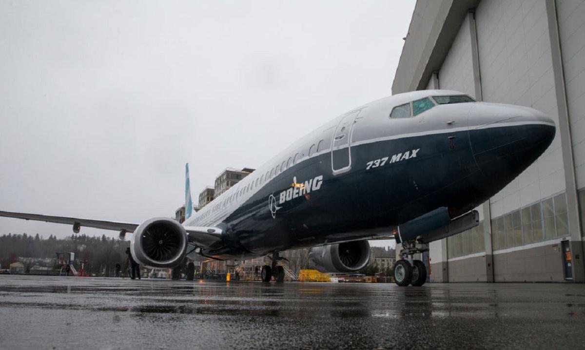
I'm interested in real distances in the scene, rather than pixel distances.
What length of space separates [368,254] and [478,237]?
14.3m

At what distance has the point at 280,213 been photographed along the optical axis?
941cm

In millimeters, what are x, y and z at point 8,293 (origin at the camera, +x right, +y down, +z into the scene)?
(-2892, 1202, 4336)

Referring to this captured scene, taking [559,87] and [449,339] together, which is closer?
[449,339]

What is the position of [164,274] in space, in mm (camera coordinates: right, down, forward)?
(-24006, 18631, 79688)

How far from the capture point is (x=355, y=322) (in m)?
2.26

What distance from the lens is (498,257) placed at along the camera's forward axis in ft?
67.8

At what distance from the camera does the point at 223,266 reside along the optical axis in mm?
77938

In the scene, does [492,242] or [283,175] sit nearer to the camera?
[283,175]

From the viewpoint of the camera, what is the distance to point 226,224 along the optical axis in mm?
12594

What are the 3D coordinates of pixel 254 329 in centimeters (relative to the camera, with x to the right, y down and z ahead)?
(-17, 70, 193)

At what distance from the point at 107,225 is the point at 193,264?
4.42 metres

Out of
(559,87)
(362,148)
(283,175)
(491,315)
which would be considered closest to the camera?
(491,315)

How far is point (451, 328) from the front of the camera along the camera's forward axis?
2.03m

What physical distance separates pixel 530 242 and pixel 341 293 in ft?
50.2

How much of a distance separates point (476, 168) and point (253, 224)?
242 inches

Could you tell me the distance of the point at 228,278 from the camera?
32.8m

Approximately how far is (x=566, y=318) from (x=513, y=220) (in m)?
18.8

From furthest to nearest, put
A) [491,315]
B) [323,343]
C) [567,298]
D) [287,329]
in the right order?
1. [567,298]
2. [491,315]
3. [287,329]
4. [323,343]

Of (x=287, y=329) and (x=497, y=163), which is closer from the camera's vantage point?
(x=287, y=329)

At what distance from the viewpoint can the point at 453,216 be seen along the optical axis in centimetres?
690

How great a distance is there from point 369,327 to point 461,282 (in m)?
23.3

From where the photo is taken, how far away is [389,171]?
6.85 m
